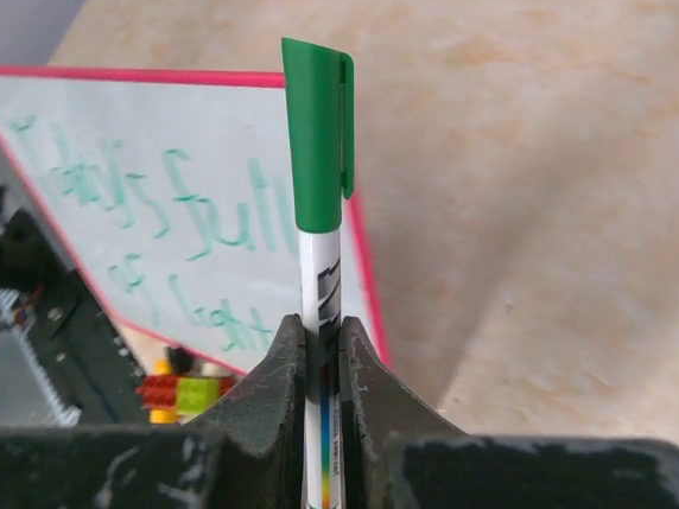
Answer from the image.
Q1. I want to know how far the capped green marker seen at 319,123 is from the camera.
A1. Roughly 10.2 cm.

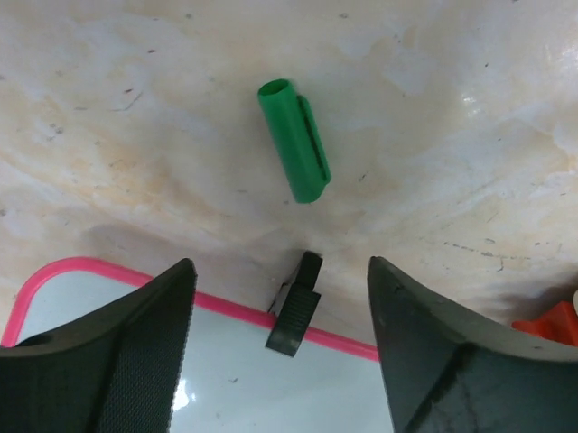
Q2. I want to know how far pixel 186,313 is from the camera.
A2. Roughly 13.2 cm.

